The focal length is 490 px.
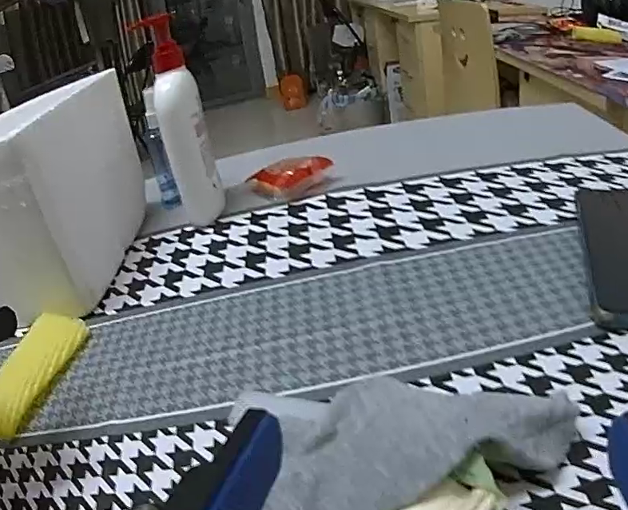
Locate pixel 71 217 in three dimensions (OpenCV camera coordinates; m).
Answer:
(-0.196, -0.031, 0.357)

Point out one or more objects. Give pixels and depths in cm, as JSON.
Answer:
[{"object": "white pump bottle", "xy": [187, 139], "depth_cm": 41.2}, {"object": "red-orange packet", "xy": [291, 177], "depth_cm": 44.9}, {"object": "grey cloth", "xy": [395, 450], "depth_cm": 17.7}]

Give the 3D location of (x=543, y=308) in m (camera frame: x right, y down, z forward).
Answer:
(0.137, 0.032, 0.271)

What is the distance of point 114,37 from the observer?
129.37 inches

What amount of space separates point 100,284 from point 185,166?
124mm

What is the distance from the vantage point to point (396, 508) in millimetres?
165

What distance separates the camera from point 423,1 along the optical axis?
180.8 centimetres

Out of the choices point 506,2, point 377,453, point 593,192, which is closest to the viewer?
point 377,453

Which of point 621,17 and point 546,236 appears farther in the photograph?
point 621,17

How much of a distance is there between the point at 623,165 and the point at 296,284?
13.19 inches

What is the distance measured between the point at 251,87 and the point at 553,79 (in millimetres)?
3421

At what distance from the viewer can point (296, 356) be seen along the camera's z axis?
0.939ft

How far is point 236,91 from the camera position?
3.87 metres

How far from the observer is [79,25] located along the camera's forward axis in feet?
9.49

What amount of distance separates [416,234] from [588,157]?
0.720 ft

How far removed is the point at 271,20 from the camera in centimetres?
342.1

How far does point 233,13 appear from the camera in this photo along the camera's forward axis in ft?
11.60

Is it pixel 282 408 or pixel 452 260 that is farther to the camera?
pixel 452 260
